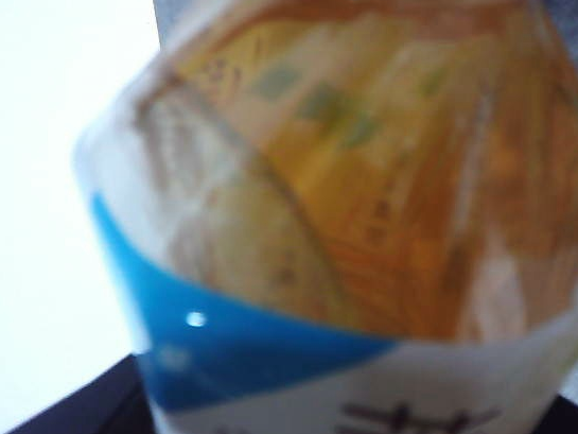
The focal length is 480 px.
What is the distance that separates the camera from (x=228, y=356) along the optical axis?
0.167 metres

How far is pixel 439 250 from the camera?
22.0 cm

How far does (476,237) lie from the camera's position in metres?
0.220

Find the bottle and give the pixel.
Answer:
(387, 214)

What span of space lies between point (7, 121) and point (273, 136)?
45.7cm

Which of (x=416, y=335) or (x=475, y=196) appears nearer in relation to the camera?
(x=416, y=335)

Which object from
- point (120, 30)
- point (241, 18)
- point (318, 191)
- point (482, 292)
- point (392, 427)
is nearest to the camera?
point (392, 427)

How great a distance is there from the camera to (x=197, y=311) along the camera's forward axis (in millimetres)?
253

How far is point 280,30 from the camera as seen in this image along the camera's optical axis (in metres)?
0.278

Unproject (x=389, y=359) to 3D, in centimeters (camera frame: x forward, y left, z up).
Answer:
(17.6, -3.7, -5.2)

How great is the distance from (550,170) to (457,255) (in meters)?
0.056

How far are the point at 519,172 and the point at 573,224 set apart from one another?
3.3 centimetres

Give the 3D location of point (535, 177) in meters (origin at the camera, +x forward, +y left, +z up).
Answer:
(0.218, -0.113, 0.018)

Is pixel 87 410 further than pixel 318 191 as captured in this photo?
No

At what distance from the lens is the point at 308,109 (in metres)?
0.261

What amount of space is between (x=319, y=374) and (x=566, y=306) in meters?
0.137

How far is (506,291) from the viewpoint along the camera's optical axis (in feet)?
0.714

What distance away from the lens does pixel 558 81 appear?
0.209 meters
